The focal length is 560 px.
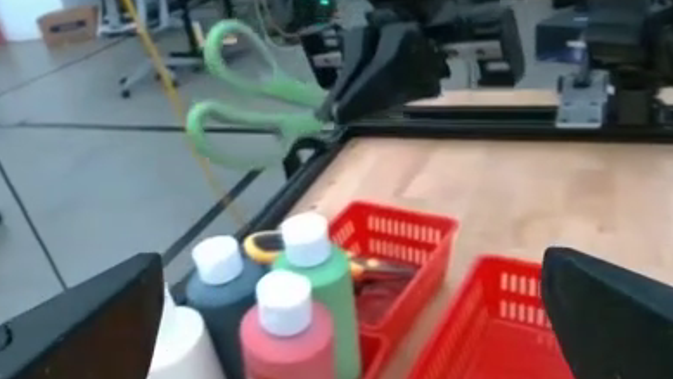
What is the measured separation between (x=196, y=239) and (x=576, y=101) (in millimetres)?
1772

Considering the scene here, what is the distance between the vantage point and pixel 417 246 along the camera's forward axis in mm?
538

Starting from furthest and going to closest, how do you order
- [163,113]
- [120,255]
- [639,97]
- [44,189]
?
[163,113]
[44,189]
[120,255]
[639,97]

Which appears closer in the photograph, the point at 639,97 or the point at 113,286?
the point at 113,286

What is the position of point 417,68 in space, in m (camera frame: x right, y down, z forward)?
(0.056, -0.085, 0.395)

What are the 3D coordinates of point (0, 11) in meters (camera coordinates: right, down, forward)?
(-3.678, -1.951, 5.790)

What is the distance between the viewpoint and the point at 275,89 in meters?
0.342

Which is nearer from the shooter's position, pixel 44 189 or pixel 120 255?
pixel 120 255

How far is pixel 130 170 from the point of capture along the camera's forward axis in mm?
2942

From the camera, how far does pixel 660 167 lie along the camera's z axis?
631 mm

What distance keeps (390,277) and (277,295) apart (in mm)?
212

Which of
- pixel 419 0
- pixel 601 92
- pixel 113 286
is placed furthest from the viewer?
pixel 601 92

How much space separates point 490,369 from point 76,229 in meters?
2.438

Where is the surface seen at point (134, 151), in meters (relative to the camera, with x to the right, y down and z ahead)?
(-1.180, -0.222, 3.178)

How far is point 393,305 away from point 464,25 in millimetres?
226

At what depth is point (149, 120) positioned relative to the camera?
3572 millimetres

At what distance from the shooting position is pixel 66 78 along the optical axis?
4900 mm

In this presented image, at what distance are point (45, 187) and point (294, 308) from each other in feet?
10.153

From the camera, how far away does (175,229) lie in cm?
235.3

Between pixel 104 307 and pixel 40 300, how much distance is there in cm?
229.8

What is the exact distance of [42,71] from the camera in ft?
16.751

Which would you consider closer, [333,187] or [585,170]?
[585,170]

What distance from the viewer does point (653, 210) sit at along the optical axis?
567mm
